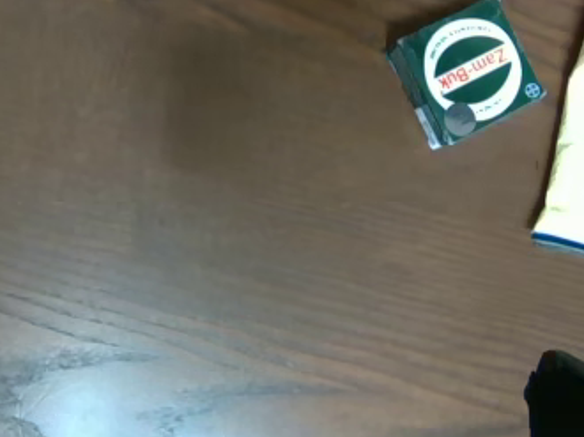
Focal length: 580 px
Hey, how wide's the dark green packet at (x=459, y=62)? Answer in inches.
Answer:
Approximately 2.5 inches.
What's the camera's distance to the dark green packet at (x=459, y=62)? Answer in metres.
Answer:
Approximately 0.302 metres.
